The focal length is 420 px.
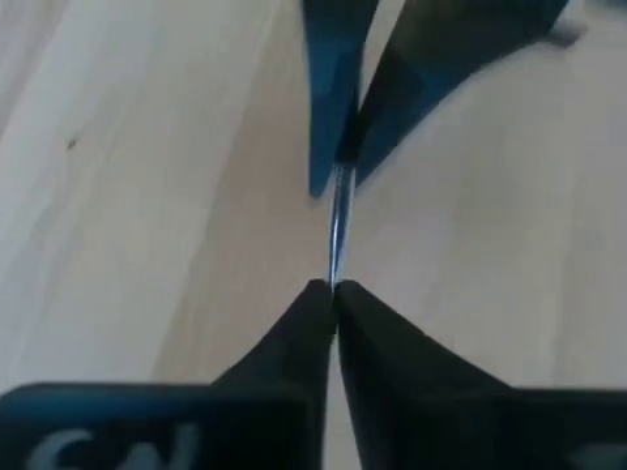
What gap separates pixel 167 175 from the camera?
6.52 inches

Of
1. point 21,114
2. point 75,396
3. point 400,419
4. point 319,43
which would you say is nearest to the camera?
point 75,396

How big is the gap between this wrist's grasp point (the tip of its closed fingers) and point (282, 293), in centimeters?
5.0

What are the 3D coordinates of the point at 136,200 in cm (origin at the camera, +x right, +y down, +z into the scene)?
(-6.9, -1.3, 16.2)

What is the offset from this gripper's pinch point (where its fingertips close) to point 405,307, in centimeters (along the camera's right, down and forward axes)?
(2.9, 0.8, 4.9)

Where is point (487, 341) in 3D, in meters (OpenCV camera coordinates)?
(0.063, 0.039, 0.157)

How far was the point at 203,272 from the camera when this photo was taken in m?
0.156

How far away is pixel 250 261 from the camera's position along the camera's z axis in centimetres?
15.9

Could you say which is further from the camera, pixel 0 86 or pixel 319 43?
pixel 0 86

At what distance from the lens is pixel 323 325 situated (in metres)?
0.079

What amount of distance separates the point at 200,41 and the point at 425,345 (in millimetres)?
167

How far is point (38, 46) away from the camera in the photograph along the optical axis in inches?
7.00

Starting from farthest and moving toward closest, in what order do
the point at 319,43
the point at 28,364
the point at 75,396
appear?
the point at 28,364 > the point at 319,43 > the point at 75,396

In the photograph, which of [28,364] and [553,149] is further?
[553,149]

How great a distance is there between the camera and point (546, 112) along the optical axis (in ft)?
0.610

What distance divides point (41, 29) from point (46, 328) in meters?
0.131

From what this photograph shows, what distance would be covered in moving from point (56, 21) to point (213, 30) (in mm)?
70

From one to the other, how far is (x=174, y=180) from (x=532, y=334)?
0.147 m

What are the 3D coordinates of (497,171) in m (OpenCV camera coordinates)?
(0.074, -0.026, 0.177)

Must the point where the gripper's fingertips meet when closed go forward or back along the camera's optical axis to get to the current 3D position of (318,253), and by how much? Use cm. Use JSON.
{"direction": "forward", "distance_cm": 5.1}

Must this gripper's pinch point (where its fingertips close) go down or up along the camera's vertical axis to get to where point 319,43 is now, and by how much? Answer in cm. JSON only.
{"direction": "up", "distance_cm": 5.9}

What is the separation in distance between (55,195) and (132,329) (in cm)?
6.2

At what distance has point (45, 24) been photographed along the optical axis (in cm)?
18.1

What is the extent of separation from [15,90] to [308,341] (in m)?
0.177

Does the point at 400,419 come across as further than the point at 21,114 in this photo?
No

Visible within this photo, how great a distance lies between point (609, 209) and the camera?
0.577ft

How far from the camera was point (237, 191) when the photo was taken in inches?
6.53
